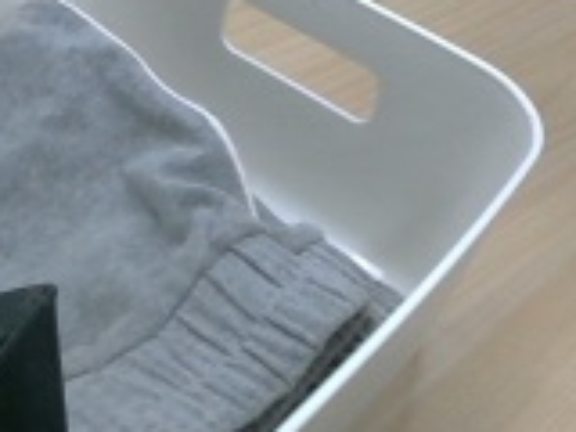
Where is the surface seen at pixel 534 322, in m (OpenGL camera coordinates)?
(0.096, -0.042, -0.302)

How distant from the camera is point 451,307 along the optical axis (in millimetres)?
300

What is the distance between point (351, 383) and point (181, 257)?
83 mm

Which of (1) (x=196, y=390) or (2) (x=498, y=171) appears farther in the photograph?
(2) (x=498, y=171)

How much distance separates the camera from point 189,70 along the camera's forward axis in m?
0.316

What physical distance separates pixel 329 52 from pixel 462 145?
186 mm

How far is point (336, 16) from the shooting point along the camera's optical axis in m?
0.270

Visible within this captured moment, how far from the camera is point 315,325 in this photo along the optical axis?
0.205m

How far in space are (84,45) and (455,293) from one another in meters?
0.166

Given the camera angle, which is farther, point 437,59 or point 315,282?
point 437,59

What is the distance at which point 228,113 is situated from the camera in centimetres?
31.5

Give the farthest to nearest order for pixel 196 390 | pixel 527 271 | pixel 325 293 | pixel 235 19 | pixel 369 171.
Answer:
pixel 235 19
pixel 527 271
pixel 369 171
pixel 325 293
pixel 196 390

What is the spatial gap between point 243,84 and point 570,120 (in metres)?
0.198

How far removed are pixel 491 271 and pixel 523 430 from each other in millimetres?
76

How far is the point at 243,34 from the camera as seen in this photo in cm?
42.8

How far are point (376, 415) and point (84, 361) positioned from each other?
4.07 inches

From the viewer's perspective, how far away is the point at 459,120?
25.3 centimetres

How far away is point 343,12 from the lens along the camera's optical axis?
0.267m

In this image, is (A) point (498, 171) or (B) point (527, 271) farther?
(B) point (527, 271)

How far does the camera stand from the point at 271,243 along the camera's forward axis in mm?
232

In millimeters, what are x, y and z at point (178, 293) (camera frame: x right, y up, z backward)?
(-31, -22, -218)

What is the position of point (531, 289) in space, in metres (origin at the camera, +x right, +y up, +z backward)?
(0.099, -0.030, -0.316)

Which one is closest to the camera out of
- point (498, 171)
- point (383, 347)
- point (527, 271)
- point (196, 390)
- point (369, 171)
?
point (383, 347)
